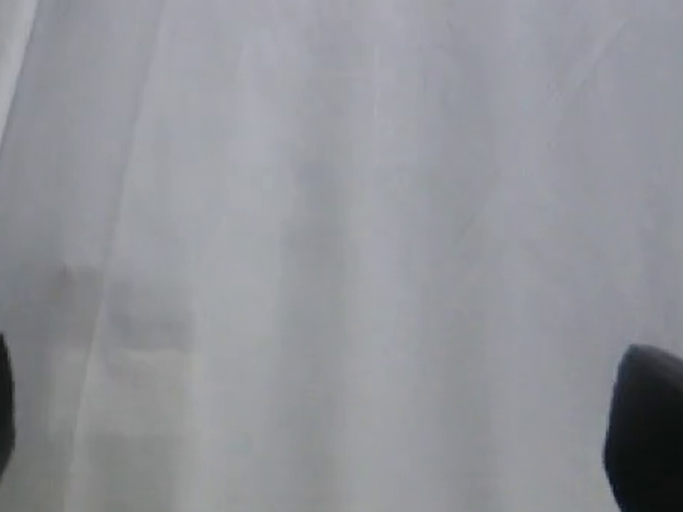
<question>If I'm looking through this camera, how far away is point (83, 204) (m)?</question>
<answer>0.608 m.</answer>
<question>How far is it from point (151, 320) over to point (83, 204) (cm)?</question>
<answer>11.1 cm.</answer>
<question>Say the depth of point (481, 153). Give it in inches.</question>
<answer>27.7 in.</answer>
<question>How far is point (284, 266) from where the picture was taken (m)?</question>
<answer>0.660 m.</answer>
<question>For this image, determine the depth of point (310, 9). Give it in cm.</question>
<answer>68.0 cm.</answer>
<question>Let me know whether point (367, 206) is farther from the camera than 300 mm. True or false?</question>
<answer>True.</answer>
